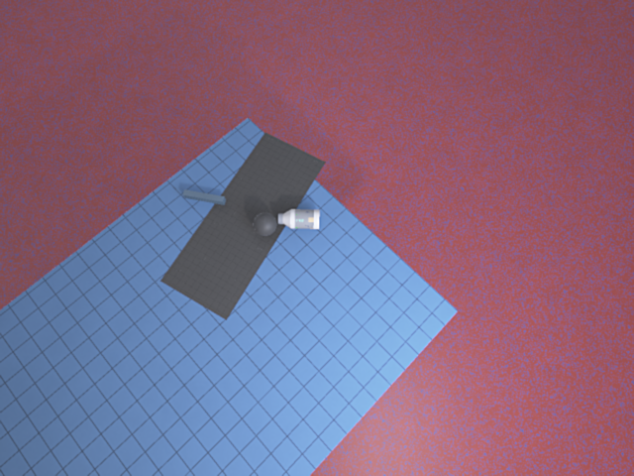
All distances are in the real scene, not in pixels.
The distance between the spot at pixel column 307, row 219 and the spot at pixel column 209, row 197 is 30.4 cm.
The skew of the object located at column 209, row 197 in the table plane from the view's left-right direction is 11°.
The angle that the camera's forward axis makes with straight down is 19°.
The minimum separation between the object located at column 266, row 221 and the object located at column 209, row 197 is 11.6 cm.
